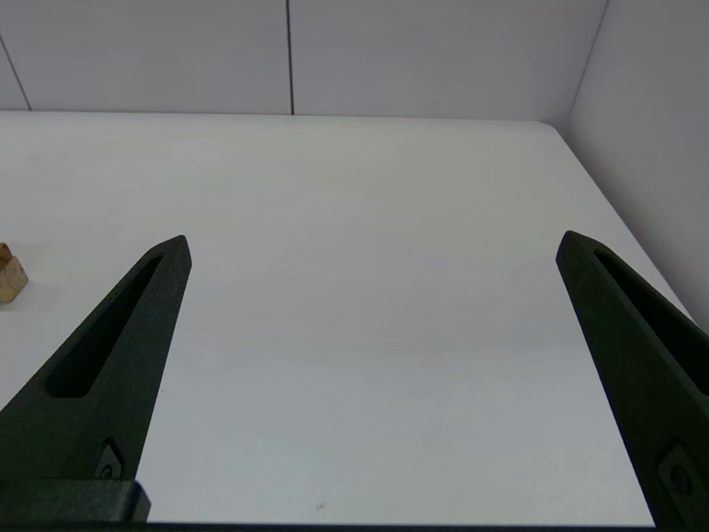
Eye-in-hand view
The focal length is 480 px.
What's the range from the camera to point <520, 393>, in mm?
334 mm
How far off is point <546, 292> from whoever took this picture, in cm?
41.3 cm
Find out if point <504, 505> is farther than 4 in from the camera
Yes
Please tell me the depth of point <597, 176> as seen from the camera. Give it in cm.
60.4 cm
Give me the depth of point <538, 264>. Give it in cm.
44.1 cm
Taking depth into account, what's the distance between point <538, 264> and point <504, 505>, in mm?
230 mm
